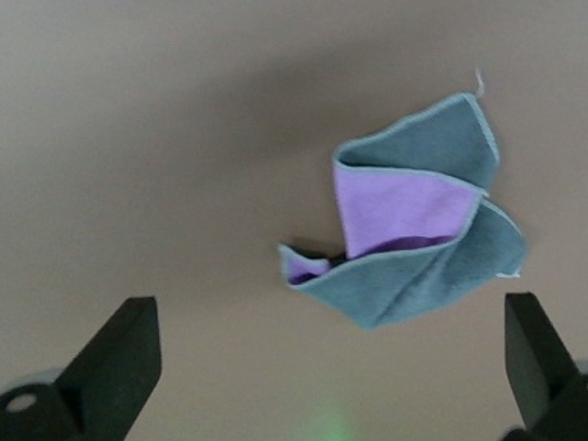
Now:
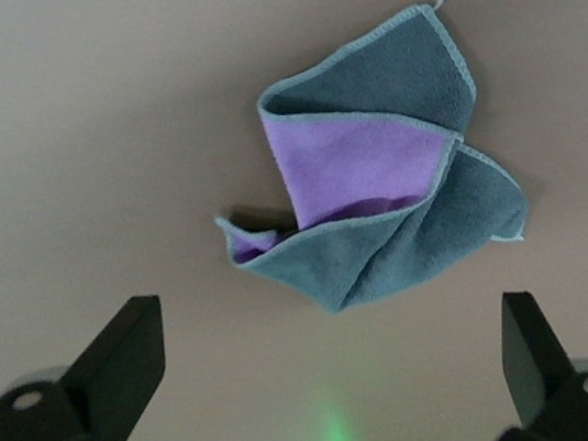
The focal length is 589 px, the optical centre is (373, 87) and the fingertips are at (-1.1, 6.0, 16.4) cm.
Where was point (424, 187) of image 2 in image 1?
[455, 229]
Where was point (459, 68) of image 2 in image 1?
[489, 142]
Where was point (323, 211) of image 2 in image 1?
[370, 244]
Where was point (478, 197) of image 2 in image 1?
[492, 240]
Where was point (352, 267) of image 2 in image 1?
[391, 291]
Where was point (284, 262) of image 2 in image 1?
[333, 286]
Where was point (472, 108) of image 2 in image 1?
[495, 171]
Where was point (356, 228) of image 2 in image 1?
[402, 258]
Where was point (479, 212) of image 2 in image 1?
[492, 252]
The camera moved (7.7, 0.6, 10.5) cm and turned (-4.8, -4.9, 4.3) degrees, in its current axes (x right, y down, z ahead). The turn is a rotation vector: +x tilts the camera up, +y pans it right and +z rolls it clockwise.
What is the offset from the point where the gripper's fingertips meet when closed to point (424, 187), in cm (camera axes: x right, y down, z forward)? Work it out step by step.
In image 1: (455, 229)
Lens distortion: small
Without the rotation = (455, 229) rotated by (4.8, 4.9, -4.3) degrees = (514, 171)
Parallax in x = 514 - 424 = 90 px
Pixels from centre = 514 - 373 = 141 px
Depth = (focal length * move right - pixels from centre * move ahead) / parallax = (589 * 7.7 - 141 * 10.5) / 90 = (4535.3 - 1480.5) / 90 = 3054.8 / 90 = 33.9 cm
Right of the camera = (x - centre x) * depth / focal length = (424 - 373) * 33.9 / 589 = 2.9 cm
Down from the camera = (y - centre y) * depth / focal length = (187 - 87) * 33.9 / 589 = 5.8 cm
Offset = (right, down, depth) - fingertips = (2.9, 5.8, 33.9) - (-1.1, 6.0, 16.4) = (4.0, -0.2, 17.5) cm
If I closed now, would that point be between the fingertips? no
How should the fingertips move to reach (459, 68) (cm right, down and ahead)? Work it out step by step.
In image 1: (489, 142)
Lens distortion: small
Without the rotation = (489, 142) rotated by (4.8, 4.9, -4.3) degrees = (544, 82)
Parallax in x = 544 - 459 = 85 px
Pixels from centre = 544 - 373 = 171 px
Depth = (focal length * move right - pixels from centre * move ahead) / parallax = (589 * 7.7 - 171 * 10.5) / 85 = (4535.3 - 1795.5) / 85 = 2739.8 / 85 = 32.2 cm
Right of the camera = (x - centre x) * depth / focal length = (459 - 373) * 32.2 / 589 = 4.7 cm
Down from the camera = (y - centre y) * depth / focal length = (68 - 87) * 32.2 / 589 = -1.0 cm
Offset = (right, down, depth) - fingertips = (4.7, -1.0, 32.2) - (-1.1, 6.0, 16.4) = (5.8, -7.0, 15.8) cm
If I closed now, would that point be between the fingertips? no
